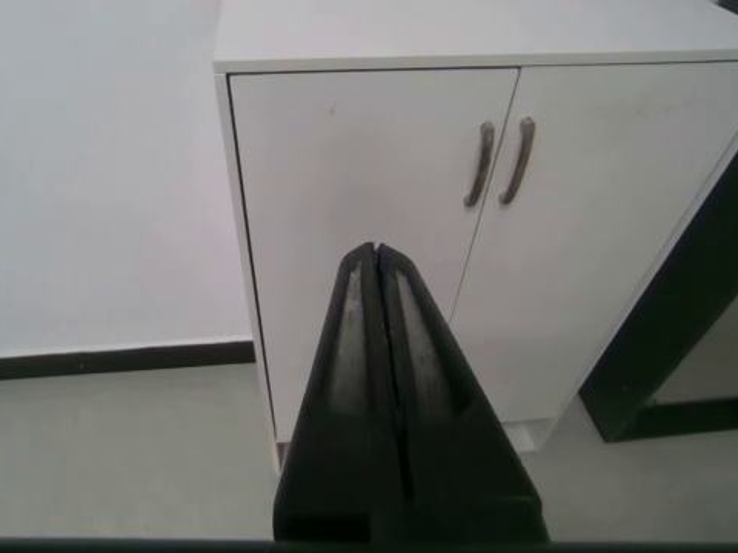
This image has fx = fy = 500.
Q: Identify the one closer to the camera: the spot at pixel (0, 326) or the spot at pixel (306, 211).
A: The spot at pixel (306, 211)
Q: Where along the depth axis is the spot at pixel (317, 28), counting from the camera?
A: Approximately 436 mm
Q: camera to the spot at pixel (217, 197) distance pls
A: Approximately 795 mm
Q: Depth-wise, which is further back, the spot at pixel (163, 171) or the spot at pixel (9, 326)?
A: The spot at pixel (9, 326)
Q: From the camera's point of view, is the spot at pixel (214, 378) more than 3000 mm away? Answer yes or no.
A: No
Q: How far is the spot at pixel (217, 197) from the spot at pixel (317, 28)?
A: Approximately 419 mm
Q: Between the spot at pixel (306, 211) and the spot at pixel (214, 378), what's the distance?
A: Approximately 690 mm
